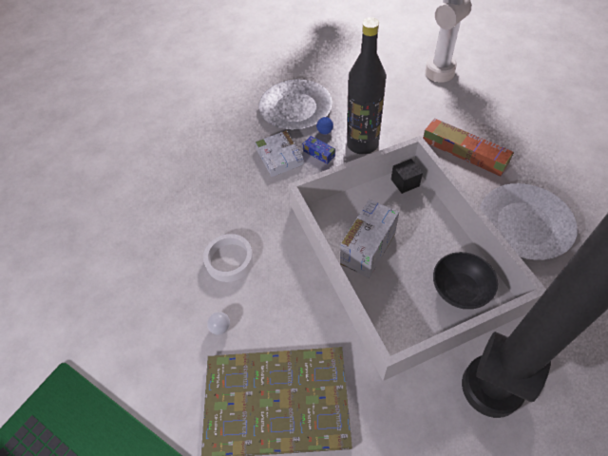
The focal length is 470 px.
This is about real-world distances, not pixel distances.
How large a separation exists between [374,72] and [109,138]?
2.155 ft

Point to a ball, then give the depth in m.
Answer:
[218, 323], 0.817 m

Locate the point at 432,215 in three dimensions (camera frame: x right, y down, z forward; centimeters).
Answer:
(26.2, -2.6, 96.1)

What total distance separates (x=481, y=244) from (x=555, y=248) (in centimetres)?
13.9

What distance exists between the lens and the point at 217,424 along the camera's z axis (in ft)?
2.44

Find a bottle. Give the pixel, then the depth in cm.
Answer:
[366,93], 92.5 cm

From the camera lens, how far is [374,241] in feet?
2.77

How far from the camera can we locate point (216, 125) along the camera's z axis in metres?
1.15

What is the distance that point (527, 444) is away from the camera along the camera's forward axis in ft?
2.36

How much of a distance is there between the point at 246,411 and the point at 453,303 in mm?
389

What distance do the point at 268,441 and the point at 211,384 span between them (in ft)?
0.43

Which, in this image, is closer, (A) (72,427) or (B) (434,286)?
(A) (72,427)

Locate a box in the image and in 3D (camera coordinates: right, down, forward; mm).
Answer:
(318, 149), at (33, -174, 1049)

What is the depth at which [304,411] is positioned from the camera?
747 mm

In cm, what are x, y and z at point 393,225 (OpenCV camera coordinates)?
(16.8, -0.4, 88.4)

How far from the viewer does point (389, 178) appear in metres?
1.02

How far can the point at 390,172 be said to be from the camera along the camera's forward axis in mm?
1026

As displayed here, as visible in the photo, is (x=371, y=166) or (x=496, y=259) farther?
(x=371, y=166)

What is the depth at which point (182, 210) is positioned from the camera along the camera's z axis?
3.303 feet

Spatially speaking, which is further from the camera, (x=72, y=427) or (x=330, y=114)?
(x=330, y=114)
